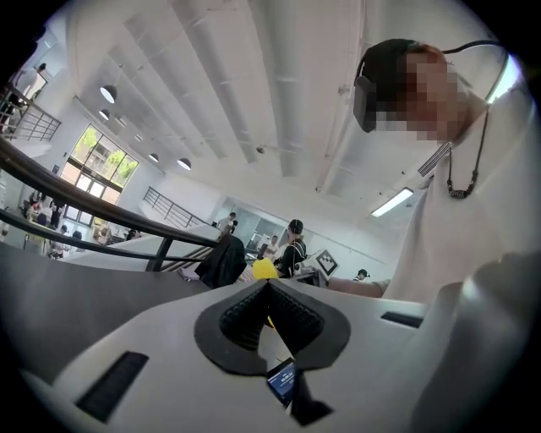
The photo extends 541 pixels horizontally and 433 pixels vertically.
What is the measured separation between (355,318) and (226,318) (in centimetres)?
6.7

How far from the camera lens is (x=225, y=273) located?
3.043 feet

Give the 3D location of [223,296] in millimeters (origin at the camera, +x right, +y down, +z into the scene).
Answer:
(-31, 52, 72)

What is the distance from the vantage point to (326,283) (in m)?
0.263

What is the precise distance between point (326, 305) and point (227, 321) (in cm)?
5.5

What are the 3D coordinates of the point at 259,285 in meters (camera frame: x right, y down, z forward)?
(-0.009, 0.056, 0.095)

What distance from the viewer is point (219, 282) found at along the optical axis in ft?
2.909

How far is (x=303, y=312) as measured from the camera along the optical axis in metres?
0.061

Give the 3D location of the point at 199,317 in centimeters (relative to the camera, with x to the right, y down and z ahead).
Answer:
(-3.4, 4.9, 4.7)

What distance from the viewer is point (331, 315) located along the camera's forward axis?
0.169ft

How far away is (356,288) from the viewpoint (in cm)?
27.0

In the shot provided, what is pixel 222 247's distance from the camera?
1.026m

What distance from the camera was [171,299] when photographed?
40.2 centimetres

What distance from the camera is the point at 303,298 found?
70 mm
